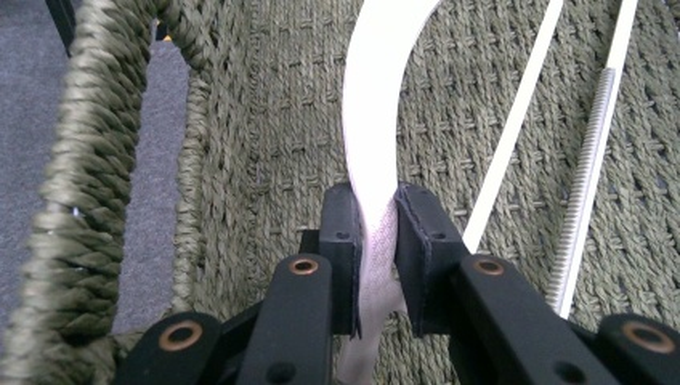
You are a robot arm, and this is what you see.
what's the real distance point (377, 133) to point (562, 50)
0.170 m
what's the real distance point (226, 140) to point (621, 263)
0.185 m
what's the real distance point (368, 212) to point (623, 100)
0.179 m
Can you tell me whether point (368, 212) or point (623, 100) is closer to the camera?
point (368, 212)
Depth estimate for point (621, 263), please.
0.160 m
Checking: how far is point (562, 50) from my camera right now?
0.196 m
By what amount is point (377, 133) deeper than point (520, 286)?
0.025 m
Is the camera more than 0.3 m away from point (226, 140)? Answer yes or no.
no
